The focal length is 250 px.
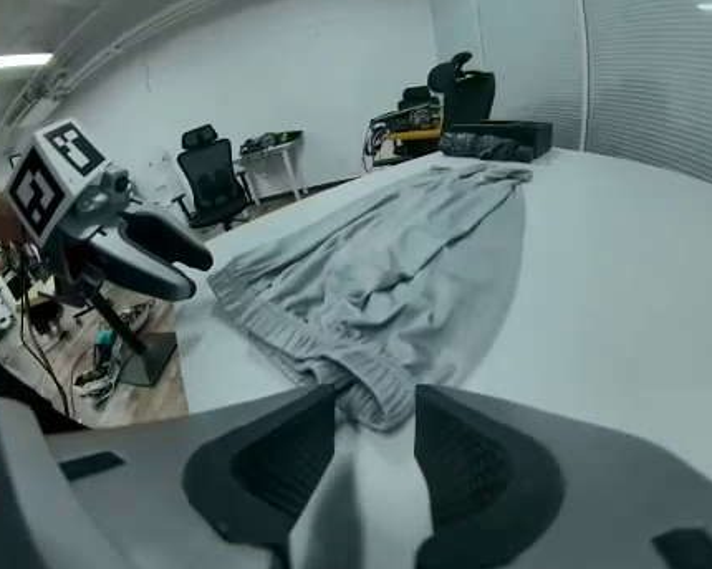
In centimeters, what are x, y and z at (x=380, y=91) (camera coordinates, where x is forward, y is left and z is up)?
(245.7, -25.7, 226.7)

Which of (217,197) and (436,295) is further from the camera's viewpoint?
(217,197)

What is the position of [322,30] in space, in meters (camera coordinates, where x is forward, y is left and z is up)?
(2.020, 0.436, 2.832)

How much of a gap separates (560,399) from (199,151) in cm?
260.6

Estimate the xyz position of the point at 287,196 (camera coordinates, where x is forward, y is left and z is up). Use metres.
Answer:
(3.187, 0.933, 1.172)

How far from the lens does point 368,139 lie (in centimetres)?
156.8

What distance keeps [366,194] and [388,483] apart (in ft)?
1.371

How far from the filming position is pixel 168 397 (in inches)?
40.59

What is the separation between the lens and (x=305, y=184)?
3141 millimetres

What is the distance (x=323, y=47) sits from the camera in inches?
84.14

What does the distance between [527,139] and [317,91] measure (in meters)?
2.886

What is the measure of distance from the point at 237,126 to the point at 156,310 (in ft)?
7.704

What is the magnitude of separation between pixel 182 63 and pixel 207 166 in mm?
1872

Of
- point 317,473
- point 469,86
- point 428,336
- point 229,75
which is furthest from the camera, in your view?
point 229,75

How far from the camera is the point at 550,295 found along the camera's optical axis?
164 mm

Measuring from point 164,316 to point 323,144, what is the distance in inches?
99.81

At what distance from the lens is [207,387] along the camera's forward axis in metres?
0.171

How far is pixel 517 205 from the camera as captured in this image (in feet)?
0.942

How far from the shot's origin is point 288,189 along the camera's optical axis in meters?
3.133

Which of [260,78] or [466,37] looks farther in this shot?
[260,78]

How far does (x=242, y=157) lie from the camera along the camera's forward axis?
2.514 m

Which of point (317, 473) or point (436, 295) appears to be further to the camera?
point (436, 295)

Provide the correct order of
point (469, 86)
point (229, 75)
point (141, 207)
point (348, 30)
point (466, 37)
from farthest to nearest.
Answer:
point (229, 75)
point (348, 30)
point (466, 37)
point (469, 86)
point (141, 207)
